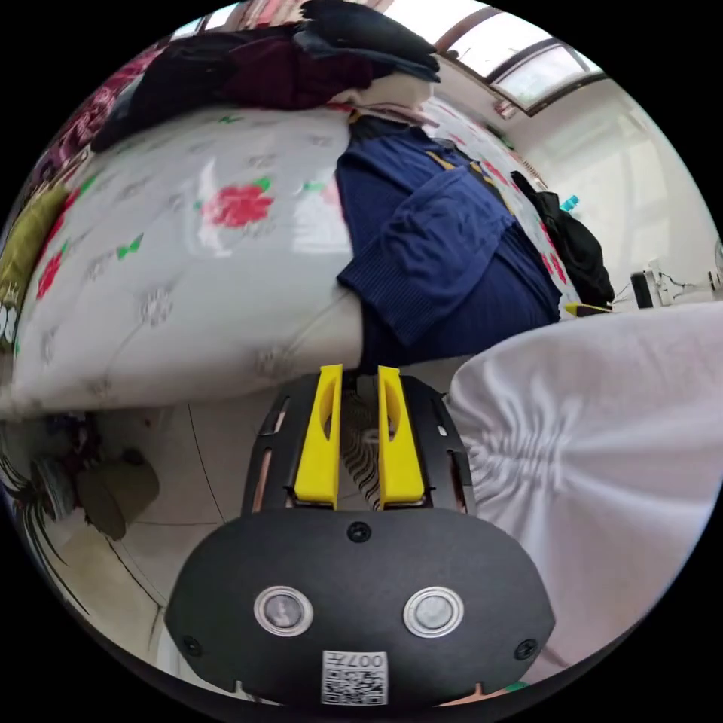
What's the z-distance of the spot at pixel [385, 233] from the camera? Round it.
Measured from the camera, the spot at pixel [385, 233] is 0.25 m away.
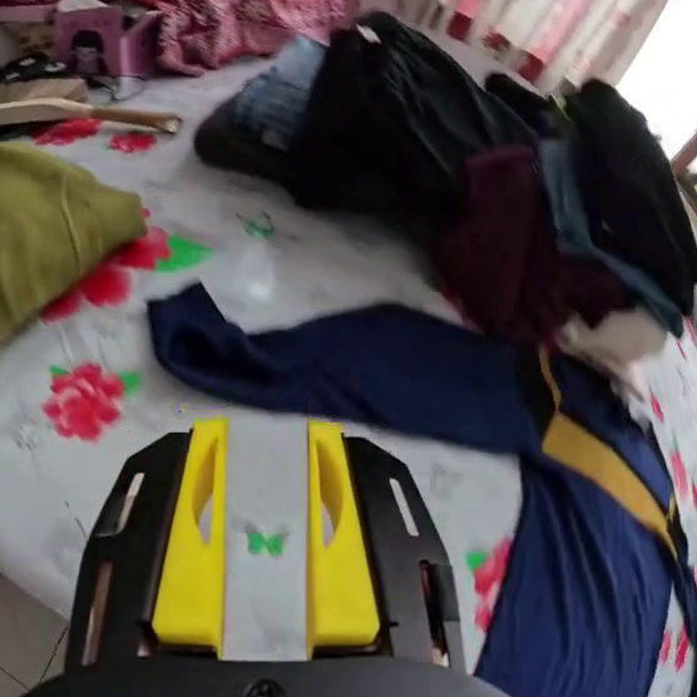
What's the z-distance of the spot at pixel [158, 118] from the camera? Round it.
Measured from the camera, the spot at pixel [158, 118] is 0.66 m away.
